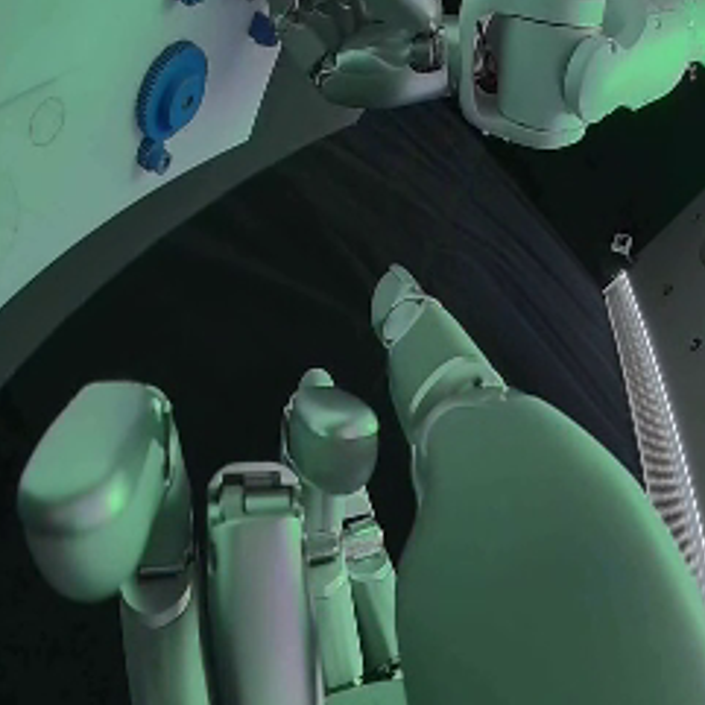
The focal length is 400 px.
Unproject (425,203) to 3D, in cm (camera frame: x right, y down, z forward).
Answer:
(26.7, -46.5, 148.7)

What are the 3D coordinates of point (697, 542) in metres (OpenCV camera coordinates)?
(1.399, 0.572, 1.112)

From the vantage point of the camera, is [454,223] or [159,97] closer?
[159,97]

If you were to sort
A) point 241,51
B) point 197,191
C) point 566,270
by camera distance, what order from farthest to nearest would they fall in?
point 566,270 > point 197,191 > point 241,51

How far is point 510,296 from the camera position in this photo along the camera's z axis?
1552 mm

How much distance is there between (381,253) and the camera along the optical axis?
3.667ft

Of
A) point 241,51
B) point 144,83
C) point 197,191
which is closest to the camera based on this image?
point 144,83

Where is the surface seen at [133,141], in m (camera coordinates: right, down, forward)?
(-0.160, -0.125, 0.259)

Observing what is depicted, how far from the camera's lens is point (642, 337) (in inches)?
79.33

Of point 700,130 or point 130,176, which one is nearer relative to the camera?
point 130,176

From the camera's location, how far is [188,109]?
0.878 ft

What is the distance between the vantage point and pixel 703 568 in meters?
1.029

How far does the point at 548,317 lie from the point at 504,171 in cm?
116.5

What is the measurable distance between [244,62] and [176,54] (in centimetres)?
10.0

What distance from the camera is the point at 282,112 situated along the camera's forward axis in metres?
0.469

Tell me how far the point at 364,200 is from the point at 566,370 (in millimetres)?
1049

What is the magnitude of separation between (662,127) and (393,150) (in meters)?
1.904

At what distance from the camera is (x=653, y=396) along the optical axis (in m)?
1.720

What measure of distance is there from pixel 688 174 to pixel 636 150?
1.350 ft

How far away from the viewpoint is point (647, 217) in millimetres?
2274

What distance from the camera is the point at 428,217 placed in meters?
1.441

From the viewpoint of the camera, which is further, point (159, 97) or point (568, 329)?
point (568, 329)

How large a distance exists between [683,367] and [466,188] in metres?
1.367
